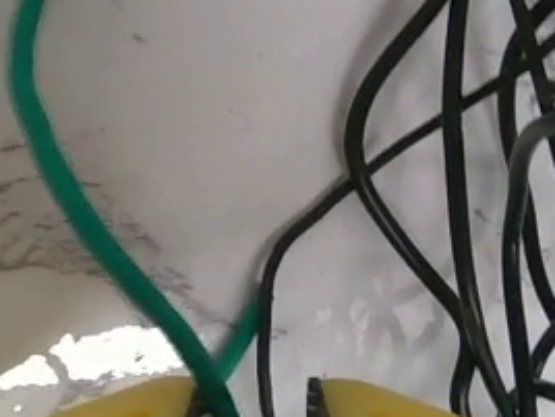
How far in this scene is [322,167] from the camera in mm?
117

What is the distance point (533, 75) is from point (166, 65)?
0.222 ft

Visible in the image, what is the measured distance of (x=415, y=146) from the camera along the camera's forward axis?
0.127m

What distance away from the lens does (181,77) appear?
100 mm

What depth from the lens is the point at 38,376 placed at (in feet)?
0.330

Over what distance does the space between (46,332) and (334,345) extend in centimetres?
4.8

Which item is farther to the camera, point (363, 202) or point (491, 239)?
point (491, 239)

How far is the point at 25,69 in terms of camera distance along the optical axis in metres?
0.088

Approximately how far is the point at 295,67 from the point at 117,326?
0.042 metres

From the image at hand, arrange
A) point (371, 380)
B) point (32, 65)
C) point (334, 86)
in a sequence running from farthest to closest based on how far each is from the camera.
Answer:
1. point (371, 380)
2. point (334, 86)
3. point (32, 65)

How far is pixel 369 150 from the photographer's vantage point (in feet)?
0.401

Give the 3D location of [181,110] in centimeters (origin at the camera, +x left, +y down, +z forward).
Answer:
(1.2, -1.2, 10.1)

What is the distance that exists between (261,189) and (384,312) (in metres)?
0.035

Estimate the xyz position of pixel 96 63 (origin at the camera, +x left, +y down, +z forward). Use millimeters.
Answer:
(21, -17, 93)

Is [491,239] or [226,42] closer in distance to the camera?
[226,42]

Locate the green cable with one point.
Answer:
(27, 30)

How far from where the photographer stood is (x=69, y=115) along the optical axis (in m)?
0.093

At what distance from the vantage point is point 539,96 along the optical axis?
138 millimetres
